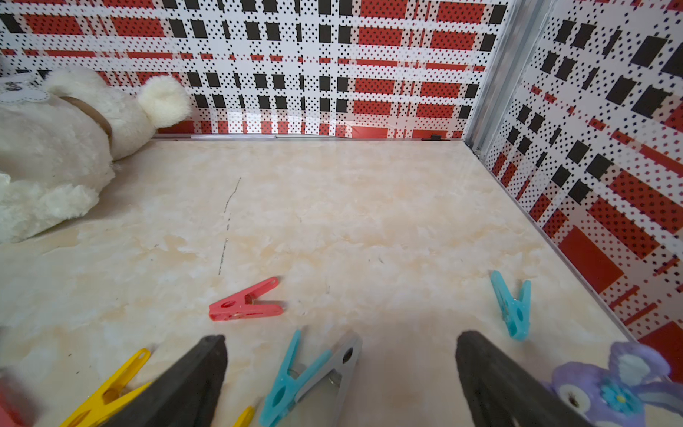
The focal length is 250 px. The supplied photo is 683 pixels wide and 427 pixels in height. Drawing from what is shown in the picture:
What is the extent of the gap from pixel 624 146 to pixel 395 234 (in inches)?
9.88

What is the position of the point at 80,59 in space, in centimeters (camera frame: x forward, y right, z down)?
(38.4, -41.2, -22.6)

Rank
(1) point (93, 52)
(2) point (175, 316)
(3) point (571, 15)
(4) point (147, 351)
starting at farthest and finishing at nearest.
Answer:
1. (1) point (93, 52)
2. (3) point (571, 15)
3. (2) point (175, 316)
4. (4) point (147, 351)

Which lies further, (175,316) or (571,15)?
(571,15)

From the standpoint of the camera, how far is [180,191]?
31.8 centimetres

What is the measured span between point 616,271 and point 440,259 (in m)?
0.196

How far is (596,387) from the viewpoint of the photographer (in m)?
0.143

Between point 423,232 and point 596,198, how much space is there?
0.662 feet

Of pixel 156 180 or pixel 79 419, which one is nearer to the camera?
pixel 79 419

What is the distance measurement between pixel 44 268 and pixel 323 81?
41.2 centimetres

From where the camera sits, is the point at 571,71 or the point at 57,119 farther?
the point at 571,71

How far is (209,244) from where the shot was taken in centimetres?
26.1

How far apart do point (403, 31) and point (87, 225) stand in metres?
0.480

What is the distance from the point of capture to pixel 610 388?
0.140m

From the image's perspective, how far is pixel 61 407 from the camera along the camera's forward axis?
159mm

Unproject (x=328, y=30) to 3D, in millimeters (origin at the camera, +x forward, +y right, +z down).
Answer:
(385, -20, -266)

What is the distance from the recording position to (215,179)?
0.341m

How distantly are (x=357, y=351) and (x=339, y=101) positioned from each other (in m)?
0.390

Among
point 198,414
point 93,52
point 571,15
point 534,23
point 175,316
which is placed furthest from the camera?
point 93,52

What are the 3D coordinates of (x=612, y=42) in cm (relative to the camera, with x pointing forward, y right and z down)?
(27.1, 29.2, -17.2)

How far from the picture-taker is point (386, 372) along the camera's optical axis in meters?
0.185

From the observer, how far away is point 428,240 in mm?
282

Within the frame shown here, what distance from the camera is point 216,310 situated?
0.204 metres
